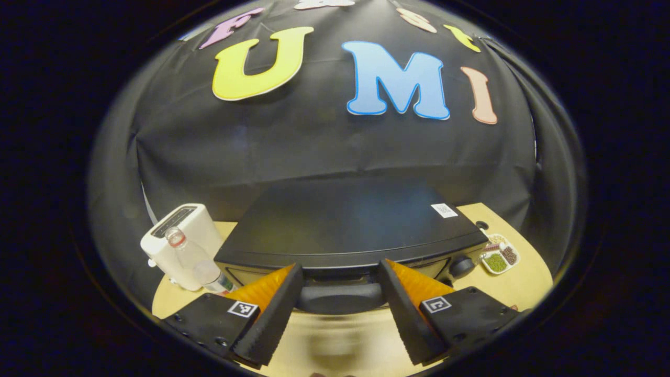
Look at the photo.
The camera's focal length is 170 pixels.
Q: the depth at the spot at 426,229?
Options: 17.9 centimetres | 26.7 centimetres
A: 17.9 centimetres
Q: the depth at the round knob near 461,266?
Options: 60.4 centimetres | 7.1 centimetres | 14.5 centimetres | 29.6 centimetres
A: 14.5 centimetres
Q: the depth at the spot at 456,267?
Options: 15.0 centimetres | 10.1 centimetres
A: 15.0 centimetres
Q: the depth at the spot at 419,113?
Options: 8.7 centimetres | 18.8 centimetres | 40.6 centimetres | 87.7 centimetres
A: 40.6 centimetres
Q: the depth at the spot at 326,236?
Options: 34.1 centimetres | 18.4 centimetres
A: 18.4 centimetres
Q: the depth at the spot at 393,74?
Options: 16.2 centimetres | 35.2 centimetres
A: 35.2 centimetres
